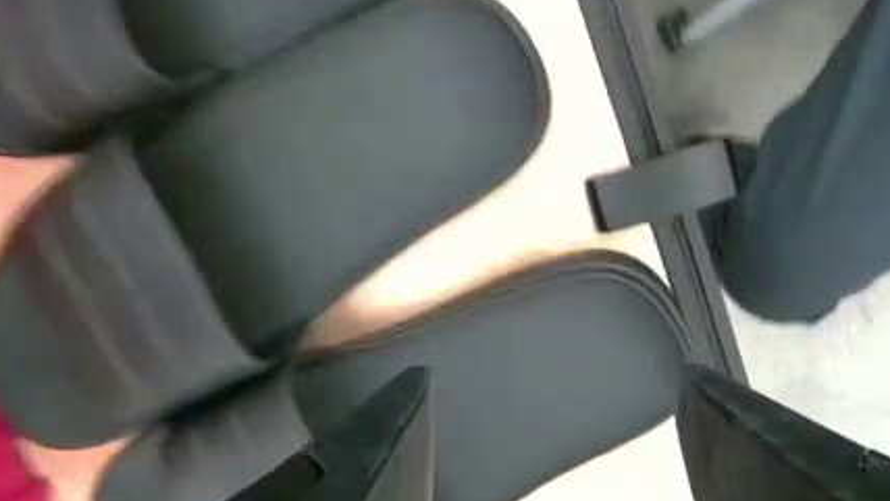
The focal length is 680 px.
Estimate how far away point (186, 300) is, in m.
0.24
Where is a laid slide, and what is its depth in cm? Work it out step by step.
Position in the image: (221, 221)
Endpoints: (200, 97), (312, 318)
Span in the image = sqrt((312 - 200)**2 + (318 - 97)**2) = 248 px
Actual span ~ 9.7 cm
Distance = focal length * actual span / span in the image = 680 * 9.7 / 248 = 26.6 cm
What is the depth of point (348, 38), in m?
0.26
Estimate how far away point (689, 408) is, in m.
0.10
